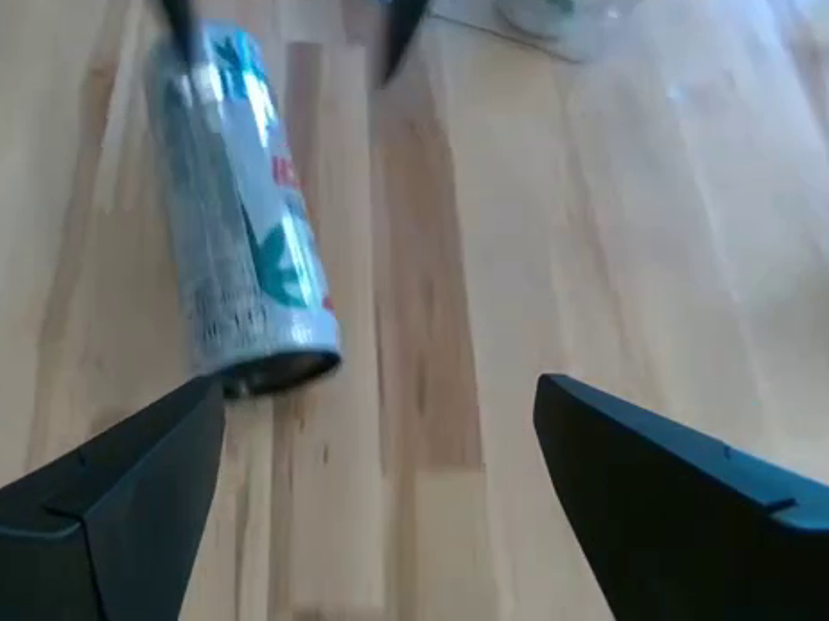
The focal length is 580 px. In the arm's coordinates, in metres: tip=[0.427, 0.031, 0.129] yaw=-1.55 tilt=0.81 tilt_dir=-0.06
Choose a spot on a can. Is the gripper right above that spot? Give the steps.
Can: pixel (241, 210)
Going straight down, the gripper lands at: (330, 490)
Gap right in the image: about -0.037 m
Gap up in the image: about 0.089 m
Image right, in the arm's axes = (cos(yaw), sin(yaw)) = (cos(-1.55), sin(-1.55)) = (0.021, -1.000)
Image up, in the arm's axes = (-sin(yaw), cos(yaw)) = (1.000, 0.021)
Move = gap right * image right + gap up * image up = -0.037 * (0.021, -1.000) + 0.089 * (1.000, 0.021) = (0.088, 0.039) m
Goal = tip + move = (0.427, 0.031) + (0.088, 0.039) = (0.515, 0.070) m
Length of the move = sqrt(0.088^2 + 0.039^2) = 0.096 m
Lined up (within 0.02 m)? 0.096 >= 0.02, so no
